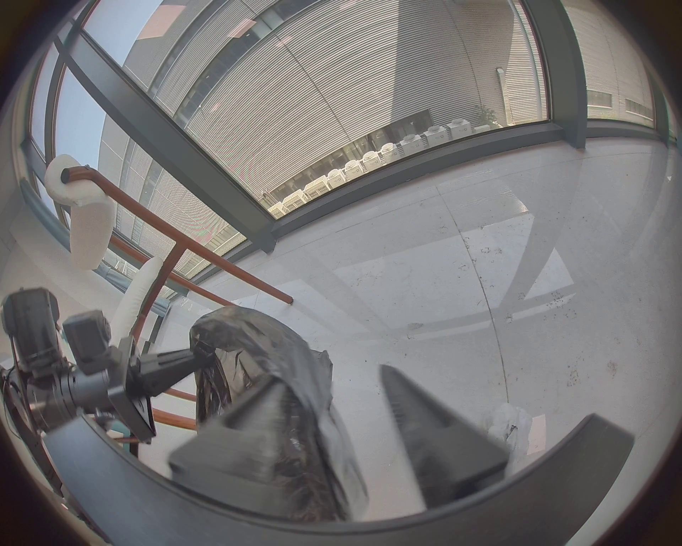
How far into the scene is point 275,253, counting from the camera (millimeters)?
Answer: 903 millimeters.
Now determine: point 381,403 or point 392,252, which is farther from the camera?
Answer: That's point 392,252.
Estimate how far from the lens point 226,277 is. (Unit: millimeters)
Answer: 1072 millimeters.
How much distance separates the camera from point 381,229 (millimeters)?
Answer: Roughly 606 millimeters.
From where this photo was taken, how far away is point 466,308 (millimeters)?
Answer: It's about 350 millimeters away.
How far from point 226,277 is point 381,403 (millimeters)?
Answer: I'd say 1131 millimeters.
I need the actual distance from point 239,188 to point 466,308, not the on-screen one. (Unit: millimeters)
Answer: approx 979 millimeters
